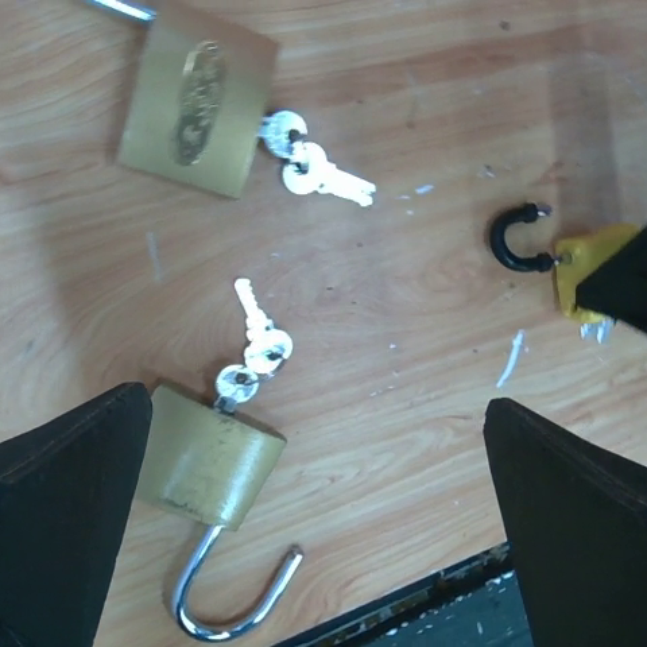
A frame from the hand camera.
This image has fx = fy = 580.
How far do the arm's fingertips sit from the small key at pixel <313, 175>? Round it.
14 cm.
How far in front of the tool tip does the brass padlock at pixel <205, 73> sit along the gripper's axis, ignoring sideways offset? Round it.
14 cm.
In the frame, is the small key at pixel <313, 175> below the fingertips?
No.
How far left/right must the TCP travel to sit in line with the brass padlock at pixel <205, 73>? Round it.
Left 5 cm.
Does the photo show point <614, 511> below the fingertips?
Yes.
